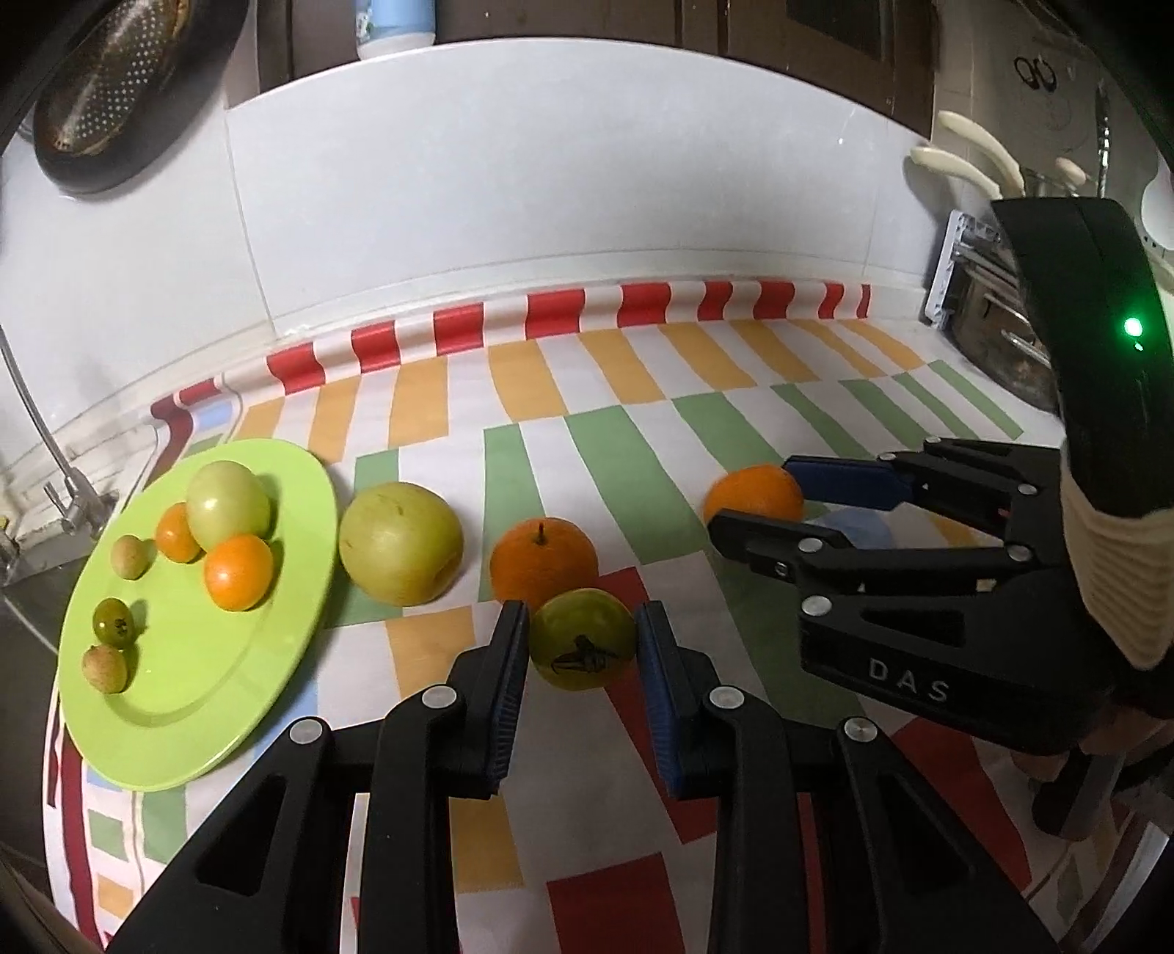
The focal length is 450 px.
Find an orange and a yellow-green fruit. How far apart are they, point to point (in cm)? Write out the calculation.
Orange: at (238, 568), depth ~ 15.1 cm
Yellow-green fruit: at (580, 634), depth ~ 11.1 cm
Difference in the image plane ~ 14.7 cm
Depth difference = 15.1 - 11.1 = 4.0 cm
Distance = sqrt(difference in the image plane**2 + depth difference**2) = sqrt(14.7**2 + 4.0**2) = 15.2 cm
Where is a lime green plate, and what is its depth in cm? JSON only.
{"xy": [238, 671], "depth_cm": 13.6}
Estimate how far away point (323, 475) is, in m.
0.20
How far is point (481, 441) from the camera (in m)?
0.25
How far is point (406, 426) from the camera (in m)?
0.26
